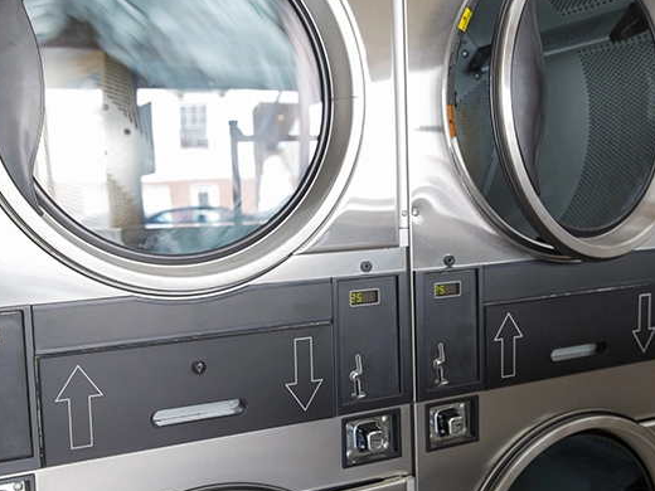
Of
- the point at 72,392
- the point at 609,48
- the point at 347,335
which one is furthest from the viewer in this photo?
the point at 609,48

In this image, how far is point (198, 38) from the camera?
4.95 ft

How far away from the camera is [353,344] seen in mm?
1571

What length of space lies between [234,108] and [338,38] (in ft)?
0.87

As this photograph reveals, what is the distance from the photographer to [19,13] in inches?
49.6

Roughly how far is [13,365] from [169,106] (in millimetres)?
590

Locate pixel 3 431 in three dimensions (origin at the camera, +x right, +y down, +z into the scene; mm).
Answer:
(-576, 330, 1276)

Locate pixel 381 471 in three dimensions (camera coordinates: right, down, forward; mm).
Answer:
(121, 511, 1623)

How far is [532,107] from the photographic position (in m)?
1.59

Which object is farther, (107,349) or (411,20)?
(411,20)

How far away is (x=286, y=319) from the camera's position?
1.50m

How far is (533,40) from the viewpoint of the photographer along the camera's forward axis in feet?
5.20

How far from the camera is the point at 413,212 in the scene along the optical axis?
1.62m

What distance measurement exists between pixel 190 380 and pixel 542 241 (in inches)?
35.8

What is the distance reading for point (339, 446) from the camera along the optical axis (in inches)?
62.0

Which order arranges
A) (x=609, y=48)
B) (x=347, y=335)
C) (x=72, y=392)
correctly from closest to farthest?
(x=72, y=392), (x=347, y=335), (x=609, y=48)

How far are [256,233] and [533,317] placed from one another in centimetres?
74

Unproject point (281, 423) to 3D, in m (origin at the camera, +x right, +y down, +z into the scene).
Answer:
(-0.10, 0.38, 1.51)

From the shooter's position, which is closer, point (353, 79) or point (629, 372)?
point (353, 79)

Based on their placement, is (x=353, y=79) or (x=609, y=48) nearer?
(x=353, y=79)

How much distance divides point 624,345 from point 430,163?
0.79m

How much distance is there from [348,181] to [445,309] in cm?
38

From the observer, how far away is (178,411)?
57.0 inches
